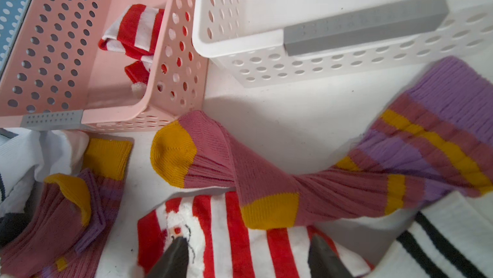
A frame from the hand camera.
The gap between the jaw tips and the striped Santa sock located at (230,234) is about 86 mm.
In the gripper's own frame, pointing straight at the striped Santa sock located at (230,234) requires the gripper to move down.
